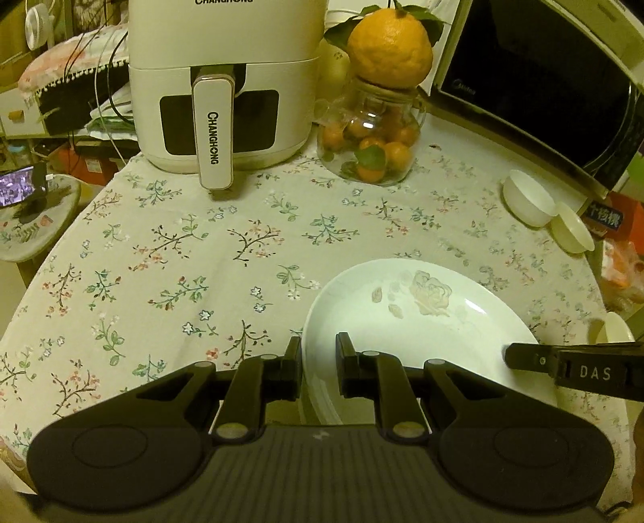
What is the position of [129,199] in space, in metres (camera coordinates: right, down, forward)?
(-0.226, -0.087, 0.295)

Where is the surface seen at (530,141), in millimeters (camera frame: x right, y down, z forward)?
(429, -267, 453)

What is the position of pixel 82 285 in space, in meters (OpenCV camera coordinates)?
(-0.230, 0.012, 0.223)

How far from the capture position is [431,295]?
21.6 cm

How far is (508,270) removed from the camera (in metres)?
0.337

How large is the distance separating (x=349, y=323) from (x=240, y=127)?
244 millimetres

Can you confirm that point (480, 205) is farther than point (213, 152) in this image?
Yes

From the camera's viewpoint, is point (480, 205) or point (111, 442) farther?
point (480, 205)

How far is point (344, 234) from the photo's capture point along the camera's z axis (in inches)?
12.33

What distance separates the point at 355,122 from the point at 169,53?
22.9 cm

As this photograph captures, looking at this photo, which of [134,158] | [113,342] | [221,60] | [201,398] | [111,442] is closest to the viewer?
[111,442]

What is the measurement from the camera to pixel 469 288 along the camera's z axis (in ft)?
0.705

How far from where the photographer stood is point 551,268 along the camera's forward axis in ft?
1.204

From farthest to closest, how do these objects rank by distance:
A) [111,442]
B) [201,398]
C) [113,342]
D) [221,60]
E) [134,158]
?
[134,158] → [221,60] → [113,342] → [201,398] → [111,442]

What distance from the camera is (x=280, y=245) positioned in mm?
290

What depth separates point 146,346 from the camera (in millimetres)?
206

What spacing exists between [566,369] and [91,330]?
36.4cm

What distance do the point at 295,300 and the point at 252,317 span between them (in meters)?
0.040

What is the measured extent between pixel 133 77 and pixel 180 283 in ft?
0.799

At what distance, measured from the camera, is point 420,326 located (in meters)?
0.203

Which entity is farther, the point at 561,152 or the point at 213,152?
the point at 561,152

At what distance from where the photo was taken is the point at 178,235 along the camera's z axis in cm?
27.6

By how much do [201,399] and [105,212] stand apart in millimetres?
316
